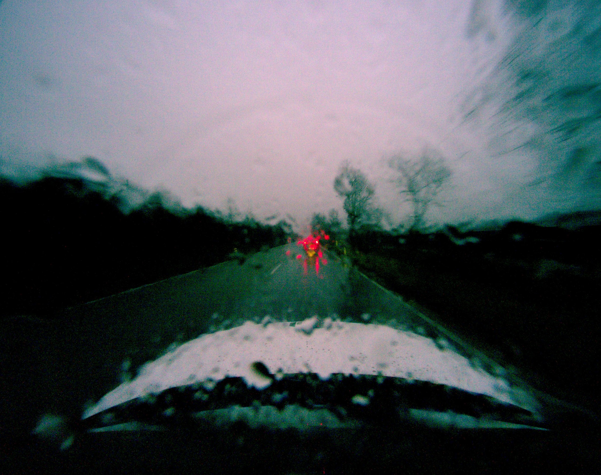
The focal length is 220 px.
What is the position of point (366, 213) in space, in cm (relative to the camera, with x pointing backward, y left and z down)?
(-2781, -769, -276)

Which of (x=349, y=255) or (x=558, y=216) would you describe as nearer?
(x=558, y=216)

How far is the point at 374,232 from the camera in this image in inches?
928

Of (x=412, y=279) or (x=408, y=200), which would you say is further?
(x=408, y=200)

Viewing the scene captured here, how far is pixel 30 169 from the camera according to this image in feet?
31.9

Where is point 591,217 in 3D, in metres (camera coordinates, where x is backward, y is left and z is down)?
(-4.12, -5.26, -0.35)

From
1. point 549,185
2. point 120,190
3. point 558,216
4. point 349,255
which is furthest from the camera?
point 349,255

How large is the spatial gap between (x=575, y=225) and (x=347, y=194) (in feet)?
80.5

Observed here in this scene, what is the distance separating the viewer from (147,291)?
6.71 m

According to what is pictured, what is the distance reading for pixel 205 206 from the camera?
2330 cm

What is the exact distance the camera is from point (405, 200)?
1511cm

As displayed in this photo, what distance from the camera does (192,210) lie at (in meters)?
21.6

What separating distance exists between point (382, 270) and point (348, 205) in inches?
746

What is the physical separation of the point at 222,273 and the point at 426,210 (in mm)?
14125

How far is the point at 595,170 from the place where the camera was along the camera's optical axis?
485cm

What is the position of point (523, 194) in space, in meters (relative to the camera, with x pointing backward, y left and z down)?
(-5.97, -5.81, -1.10)

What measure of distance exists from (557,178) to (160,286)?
36.4 feet

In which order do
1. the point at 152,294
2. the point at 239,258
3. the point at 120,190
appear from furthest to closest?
the point at 239,258 > the point at 120,190 > the point at 152,294

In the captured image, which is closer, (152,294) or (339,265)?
(152,294)

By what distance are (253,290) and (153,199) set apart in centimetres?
1943

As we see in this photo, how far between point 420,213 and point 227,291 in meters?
13.5

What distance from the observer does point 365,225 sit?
1093 inches

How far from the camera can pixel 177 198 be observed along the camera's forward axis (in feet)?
70.3
